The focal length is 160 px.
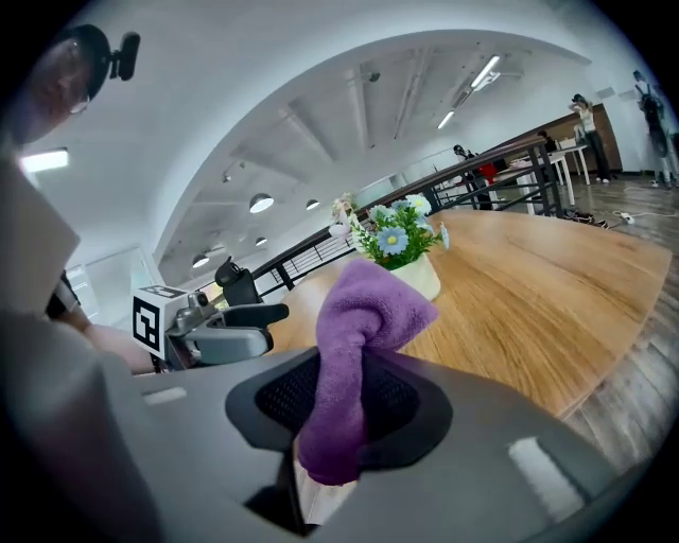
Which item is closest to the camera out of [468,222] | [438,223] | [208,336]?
[208,336]

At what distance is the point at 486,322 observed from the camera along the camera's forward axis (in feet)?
0.511

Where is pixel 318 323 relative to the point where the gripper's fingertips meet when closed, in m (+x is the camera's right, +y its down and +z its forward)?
(-0.008, -0.017, -0.006)

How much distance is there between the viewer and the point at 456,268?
0.290 m

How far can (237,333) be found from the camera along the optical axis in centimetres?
13.0

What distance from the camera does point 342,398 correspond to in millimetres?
85

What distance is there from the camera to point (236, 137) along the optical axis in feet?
3.413

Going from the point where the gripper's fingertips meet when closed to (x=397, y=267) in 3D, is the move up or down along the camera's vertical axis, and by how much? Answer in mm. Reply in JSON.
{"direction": "up", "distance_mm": 54}

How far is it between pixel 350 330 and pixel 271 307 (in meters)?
0.179

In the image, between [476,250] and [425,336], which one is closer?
[425,336]

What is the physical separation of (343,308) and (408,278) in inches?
7.11

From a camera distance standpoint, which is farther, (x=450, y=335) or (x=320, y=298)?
(x=320, y=298)

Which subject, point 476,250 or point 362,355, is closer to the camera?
point 362,355

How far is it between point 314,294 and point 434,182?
100.3 centimetres

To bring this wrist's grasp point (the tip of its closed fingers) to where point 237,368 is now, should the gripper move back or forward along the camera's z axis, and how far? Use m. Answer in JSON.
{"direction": "back", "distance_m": 0.051}

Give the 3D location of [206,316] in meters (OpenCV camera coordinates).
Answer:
(-0.187, 0.067, 0.177)

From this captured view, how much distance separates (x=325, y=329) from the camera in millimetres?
97

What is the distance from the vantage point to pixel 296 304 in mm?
607

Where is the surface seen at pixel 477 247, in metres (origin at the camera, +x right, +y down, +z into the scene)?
(0.322, -0.049, 0.313)

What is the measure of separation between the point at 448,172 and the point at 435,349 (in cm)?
114.9

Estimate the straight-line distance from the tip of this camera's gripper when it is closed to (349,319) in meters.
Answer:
0.026

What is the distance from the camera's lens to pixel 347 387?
3.37 inches

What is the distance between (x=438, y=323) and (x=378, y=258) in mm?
142

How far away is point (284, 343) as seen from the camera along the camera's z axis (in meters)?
0.366

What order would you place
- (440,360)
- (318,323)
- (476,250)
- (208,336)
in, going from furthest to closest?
(476,250)
(440,360)
(208,336)
(318,323)

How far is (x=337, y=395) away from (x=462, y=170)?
1310 millimetres

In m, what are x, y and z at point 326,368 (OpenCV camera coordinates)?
(-0.010, 0.060, 0.087)
